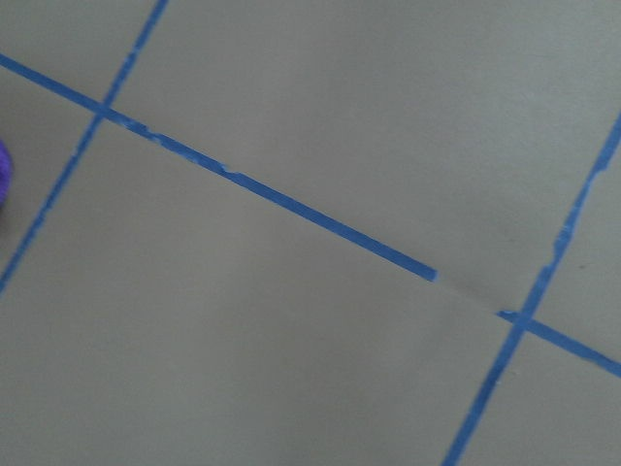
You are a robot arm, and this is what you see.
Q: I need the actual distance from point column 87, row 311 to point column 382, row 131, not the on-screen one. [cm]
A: 29.0 cm
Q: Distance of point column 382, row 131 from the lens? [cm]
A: 37.0 cm
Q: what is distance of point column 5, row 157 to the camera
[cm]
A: 39.7 cm
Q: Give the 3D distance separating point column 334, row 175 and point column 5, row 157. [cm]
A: 29.3 cm
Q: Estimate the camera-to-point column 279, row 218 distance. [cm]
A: 37.1 cm
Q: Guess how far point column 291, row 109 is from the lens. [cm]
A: 38.1 cm
